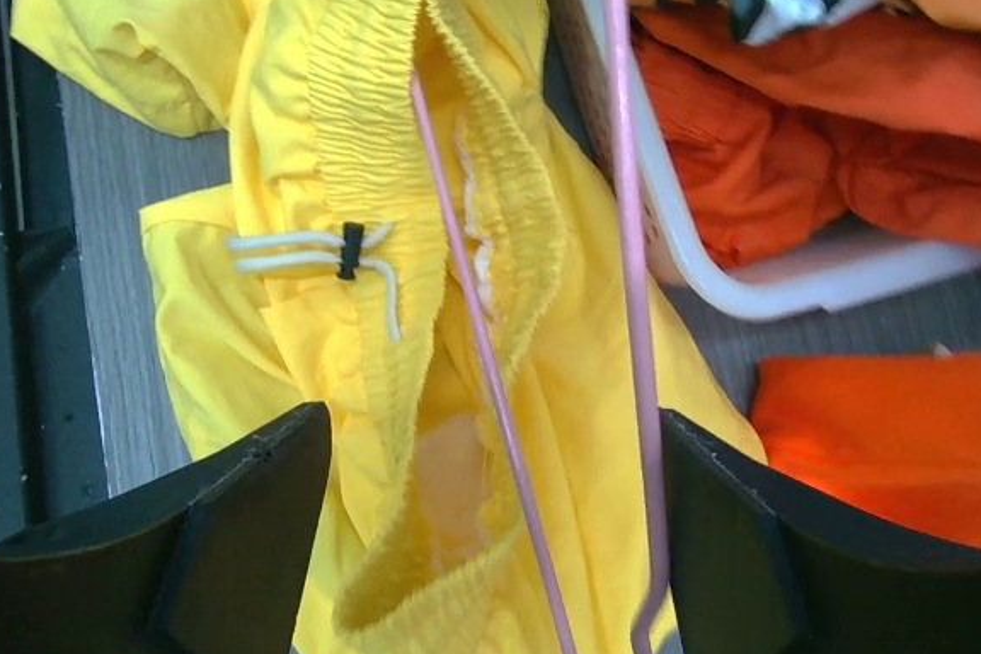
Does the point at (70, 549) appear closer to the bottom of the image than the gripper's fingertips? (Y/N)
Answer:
Y
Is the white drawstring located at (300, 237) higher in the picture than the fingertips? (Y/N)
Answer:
Y
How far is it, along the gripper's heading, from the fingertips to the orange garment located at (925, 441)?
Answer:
53mm
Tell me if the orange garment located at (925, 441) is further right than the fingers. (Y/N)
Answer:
Y
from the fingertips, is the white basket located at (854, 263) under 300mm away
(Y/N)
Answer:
Y
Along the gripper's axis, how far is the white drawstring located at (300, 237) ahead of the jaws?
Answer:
122mm
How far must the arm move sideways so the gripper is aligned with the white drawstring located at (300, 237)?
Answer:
left by 77mm
